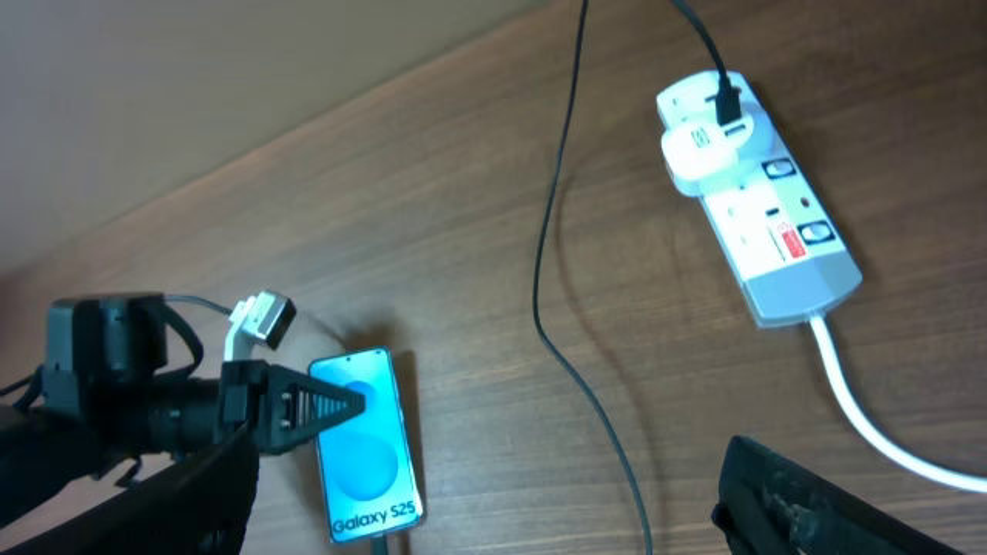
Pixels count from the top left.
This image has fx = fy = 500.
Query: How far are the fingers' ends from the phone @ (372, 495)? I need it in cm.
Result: 33.9 centimeters
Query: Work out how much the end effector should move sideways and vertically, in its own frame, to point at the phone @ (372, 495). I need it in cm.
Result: 9.3 centimeters left, then 24.8 centimeters down
